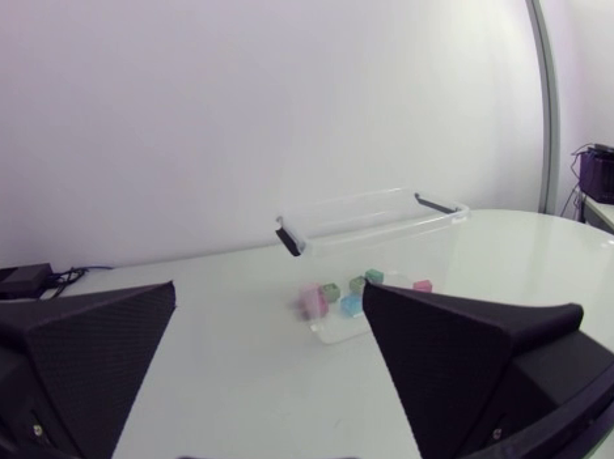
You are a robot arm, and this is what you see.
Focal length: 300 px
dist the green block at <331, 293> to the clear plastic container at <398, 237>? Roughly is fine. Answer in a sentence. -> It comes to 12 cm.
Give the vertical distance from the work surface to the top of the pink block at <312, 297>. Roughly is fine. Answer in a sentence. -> It reaches 10 cm.
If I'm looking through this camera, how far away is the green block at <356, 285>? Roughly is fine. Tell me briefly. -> Approximately 38 cm.
